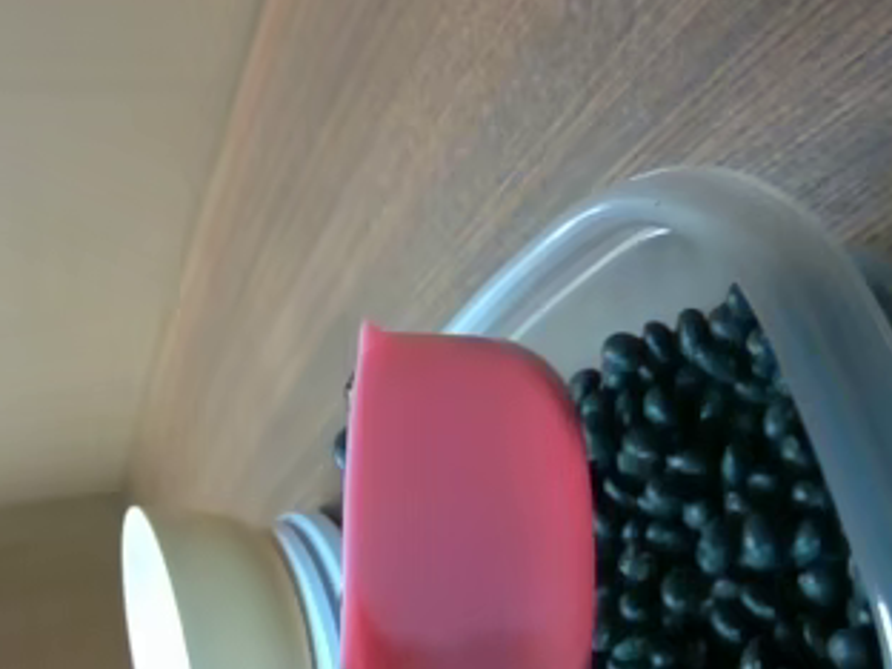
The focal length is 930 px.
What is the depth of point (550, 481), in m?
0.130
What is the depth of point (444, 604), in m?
0.123
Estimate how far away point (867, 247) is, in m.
0.189
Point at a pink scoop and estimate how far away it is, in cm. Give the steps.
Location: (467, 484)
Edges: (343, 546), (592, 551)
Size in pixels = sqrt((592 - 343)^2 + (551 - 546)^2) = 249 px
Actual size: about 3.5 cm
Distance = focal length * actual size / size in pixels = 930 * 3.5 / 249 = 13.1 cm
